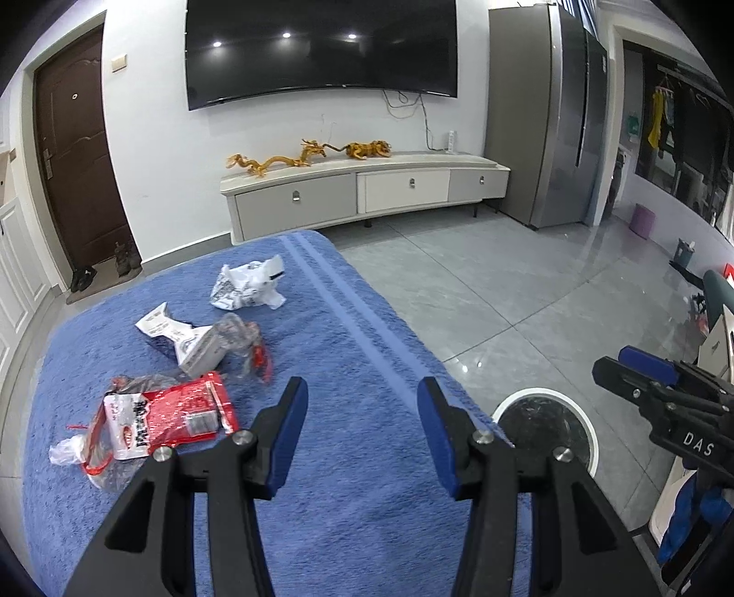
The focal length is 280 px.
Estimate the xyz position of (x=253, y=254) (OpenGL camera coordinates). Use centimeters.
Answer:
(-18.4, 9.2, -44.0)

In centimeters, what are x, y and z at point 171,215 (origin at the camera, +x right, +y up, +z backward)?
(-103.3, 50.9, -120.4)

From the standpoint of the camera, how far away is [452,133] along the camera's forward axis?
1575 millimetres

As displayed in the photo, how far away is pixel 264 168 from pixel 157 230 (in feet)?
2.316

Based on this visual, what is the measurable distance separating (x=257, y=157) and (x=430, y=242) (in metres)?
1.036

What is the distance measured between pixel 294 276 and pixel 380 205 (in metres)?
1.175

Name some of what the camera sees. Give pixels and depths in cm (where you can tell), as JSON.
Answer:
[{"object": "tall grey refrigerator", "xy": [551, 115], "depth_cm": 115.4}, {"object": "dark television", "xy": [321, 46]}, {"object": "brown door", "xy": [78, 152]}, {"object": "long low cabinet", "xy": [367, 188], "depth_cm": 134.3}]

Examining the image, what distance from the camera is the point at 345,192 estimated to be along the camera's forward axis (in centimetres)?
130.1

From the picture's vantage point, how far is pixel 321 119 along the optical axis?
1.256 metres

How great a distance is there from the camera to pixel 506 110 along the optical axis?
1437 mm

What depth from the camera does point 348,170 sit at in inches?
48.59

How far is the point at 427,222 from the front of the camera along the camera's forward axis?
168.9cm

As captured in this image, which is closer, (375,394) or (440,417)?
(440,417)

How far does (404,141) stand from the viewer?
1.534 meters

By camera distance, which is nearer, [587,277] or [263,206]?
[263,206]

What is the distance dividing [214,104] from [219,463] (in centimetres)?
148.3

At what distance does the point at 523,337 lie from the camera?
0.934 metres

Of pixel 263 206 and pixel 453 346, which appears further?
pixel 263 206
